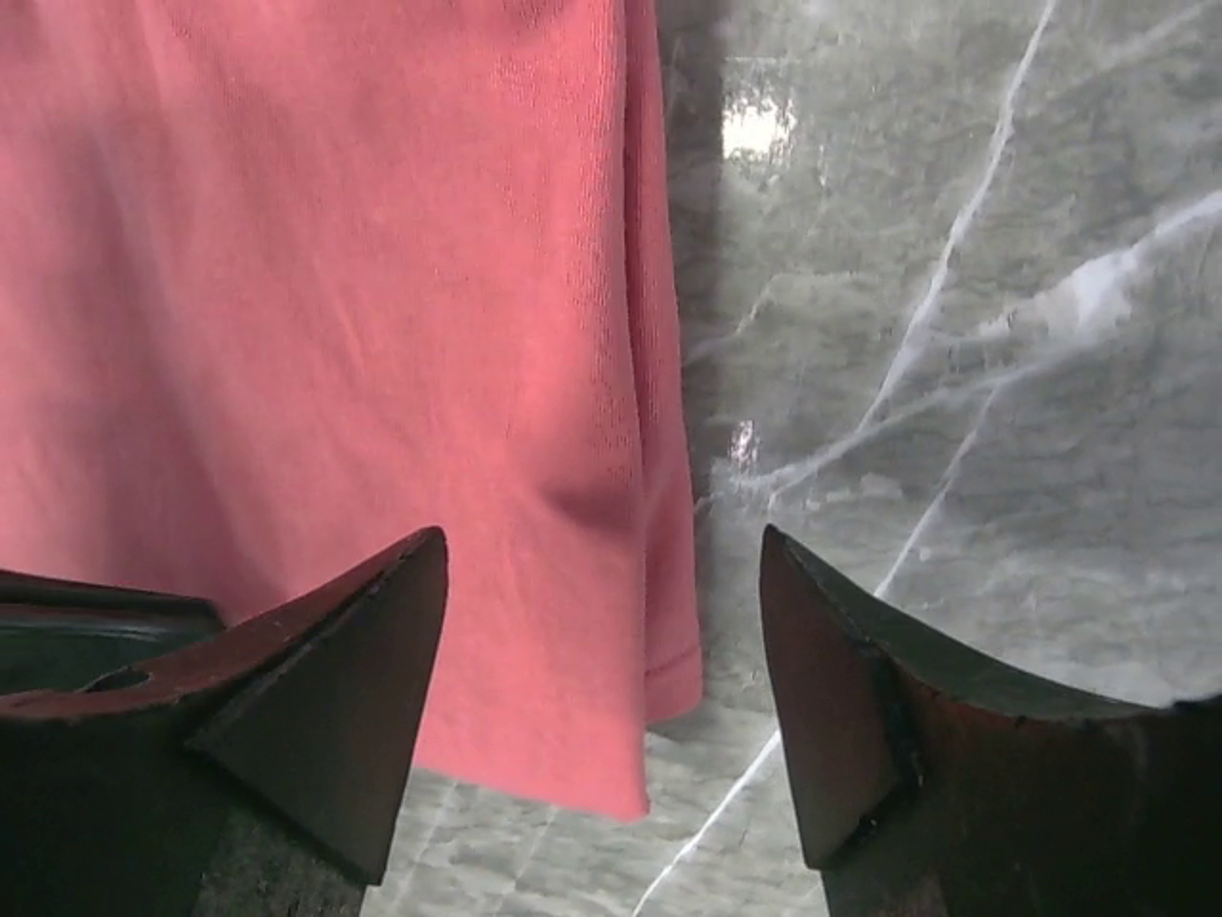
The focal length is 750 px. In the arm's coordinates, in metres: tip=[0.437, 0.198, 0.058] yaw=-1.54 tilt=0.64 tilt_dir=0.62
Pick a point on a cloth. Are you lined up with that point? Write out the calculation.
Cloth: at (337, 285)
Spot straight below the gripper: (623, 523)
Error right in the image ≈ -0.069 m
Error up in the image ≈ 0.046 m
Image right, in the arm's axes = (cos(yaw), sin(yaw)) = (cos(-1.54), sin(-1.54)) = (0.031, -1.000)
Image up, in the arm's axes = (-sin(yaw), cos(yaw)) = (1.000, 0.031)
Move = error right × image right + error up × image up = -0.069 × (0.031, -1.000) + 0.046 × (1.000, 0.031) = (0.044, 0.070) m
Target = tip + move = (0.437, 0.198) + (0.044, 0.070) = (0.481, 0.268) m
Length of the move = √(0.044² + 0.070²) = 0.083 m
Lined up (within 0.02 m)? 0.083 ≥ 0.02, so no
